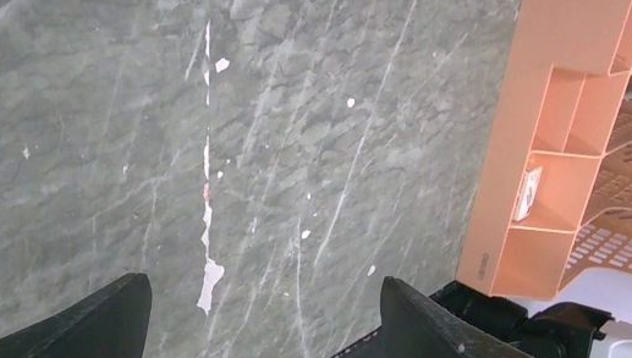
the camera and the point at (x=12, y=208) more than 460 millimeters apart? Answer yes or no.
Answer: No
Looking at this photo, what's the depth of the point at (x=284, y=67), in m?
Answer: 0.307 meters
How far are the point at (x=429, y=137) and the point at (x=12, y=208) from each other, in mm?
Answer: 327 millimeters
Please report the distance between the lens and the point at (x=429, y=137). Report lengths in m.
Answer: 0.451 meters
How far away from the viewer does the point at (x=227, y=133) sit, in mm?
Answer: 291 millimeters
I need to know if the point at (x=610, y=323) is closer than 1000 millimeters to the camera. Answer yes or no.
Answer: Yes
